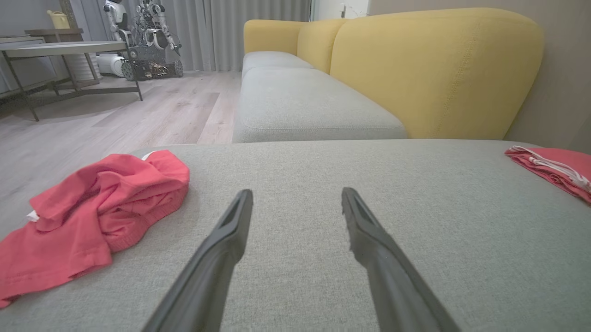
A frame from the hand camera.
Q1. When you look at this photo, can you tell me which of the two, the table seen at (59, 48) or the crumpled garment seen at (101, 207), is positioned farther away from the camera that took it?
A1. the table

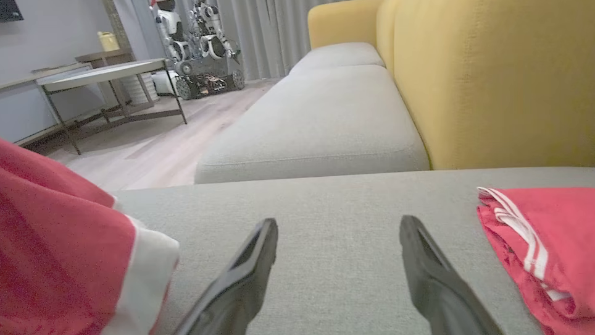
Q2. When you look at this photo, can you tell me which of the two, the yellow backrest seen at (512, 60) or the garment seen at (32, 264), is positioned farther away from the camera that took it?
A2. the yellow backrest

